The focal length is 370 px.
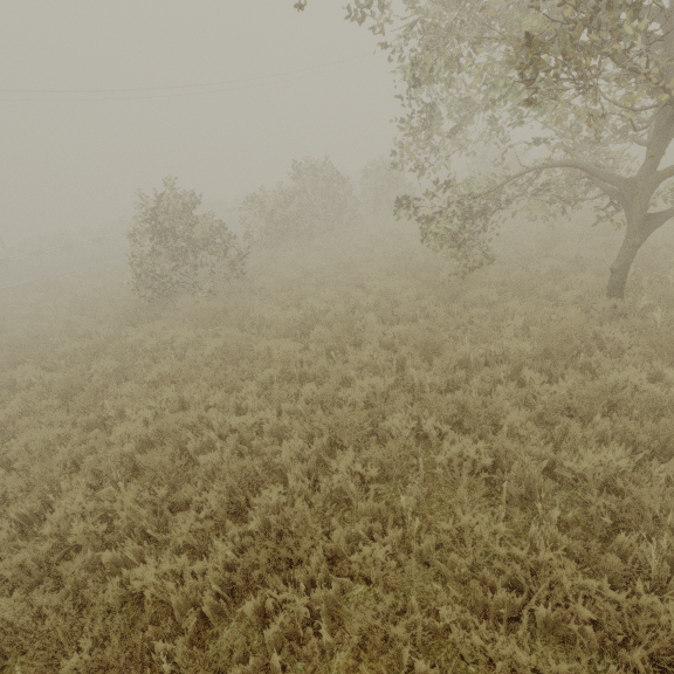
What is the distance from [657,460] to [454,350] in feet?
11.4

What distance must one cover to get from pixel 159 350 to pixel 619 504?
9113mm

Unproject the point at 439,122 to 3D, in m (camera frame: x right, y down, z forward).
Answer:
(2.20, -4.61, 8.23)

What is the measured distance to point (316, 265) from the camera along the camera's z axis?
12951mm

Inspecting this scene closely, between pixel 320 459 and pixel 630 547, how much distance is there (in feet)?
11.4

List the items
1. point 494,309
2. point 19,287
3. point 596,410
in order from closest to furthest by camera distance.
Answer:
1. point 596,410
2. point 494,309
3. point 19,287

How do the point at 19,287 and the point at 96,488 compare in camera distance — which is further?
the point at 19,287

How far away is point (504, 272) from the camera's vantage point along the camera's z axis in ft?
34.0

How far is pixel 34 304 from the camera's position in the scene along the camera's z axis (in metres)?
15.1

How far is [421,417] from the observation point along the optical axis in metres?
5.38

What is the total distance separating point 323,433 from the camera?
5558 mm

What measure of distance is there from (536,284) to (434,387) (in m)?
4.24

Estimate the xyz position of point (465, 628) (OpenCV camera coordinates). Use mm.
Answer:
(1100, 2507, 3133)

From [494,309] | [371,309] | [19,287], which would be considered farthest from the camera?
[19,287]

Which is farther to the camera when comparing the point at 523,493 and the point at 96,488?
the point at 96,488

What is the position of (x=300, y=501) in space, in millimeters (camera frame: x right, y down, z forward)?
(-385, 1720, 3857)

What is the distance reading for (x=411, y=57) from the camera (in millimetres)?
5806

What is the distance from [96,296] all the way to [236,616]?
15.1 meters

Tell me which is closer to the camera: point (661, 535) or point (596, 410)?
point (661, 535)

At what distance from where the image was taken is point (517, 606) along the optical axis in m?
3.11

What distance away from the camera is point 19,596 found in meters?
3.70

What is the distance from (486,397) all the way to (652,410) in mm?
1915

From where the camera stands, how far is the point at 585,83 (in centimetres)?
400
